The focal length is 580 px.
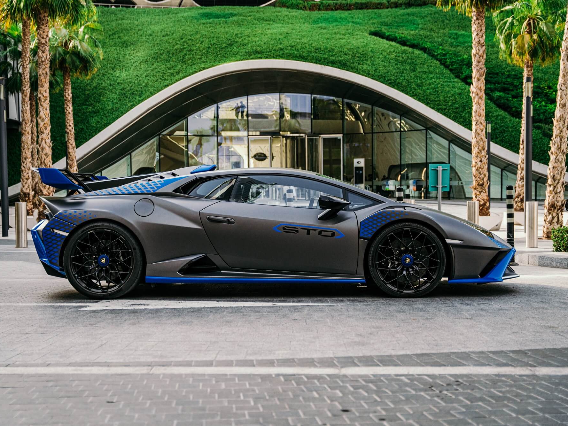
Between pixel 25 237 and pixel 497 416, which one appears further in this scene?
pixel 25 237

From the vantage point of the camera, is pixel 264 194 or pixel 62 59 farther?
pixel 62 59

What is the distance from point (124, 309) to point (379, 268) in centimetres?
265

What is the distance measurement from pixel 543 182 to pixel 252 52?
19144 mm

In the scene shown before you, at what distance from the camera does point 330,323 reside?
5.13 metres

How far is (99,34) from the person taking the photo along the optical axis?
3606 cm

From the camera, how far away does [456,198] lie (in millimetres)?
35024

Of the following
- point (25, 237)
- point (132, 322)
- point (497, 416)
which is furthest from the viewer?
point (25, 237)

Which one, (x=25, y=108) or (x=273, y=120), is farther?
(x=273, y=120)

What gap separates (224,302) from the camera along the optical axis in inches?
243

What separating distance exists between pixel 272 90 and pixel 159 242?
32180mm

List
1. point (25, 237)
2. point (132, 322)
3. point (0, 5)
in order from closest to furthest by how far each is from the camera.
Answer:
point (132, 322) < point (25, 237) < point (0, 5)

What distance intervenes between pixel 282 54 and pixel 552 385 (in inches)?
1366

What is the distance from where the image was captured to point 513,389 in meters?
3.42

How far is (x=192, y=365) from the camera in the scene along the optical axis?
3889 millimetres

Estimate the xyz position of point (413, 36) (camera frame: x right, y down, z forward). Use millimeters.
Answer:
(8945, -12200, 40621)

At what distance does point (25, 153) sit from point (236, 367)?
20.2 meters

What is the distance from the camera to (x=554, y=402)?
319cm

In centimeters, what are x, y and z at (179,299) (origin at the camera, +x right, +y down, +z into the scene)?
(-114, 95, 638)

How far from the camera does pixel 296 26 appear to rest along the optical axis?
40.7m

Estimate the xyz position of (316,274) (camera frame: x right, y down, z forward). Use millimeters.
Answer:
(337, 638, 6115)

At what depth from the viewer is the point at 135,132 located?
35272mm

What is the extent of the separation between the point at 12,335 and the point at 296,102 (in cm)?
3363
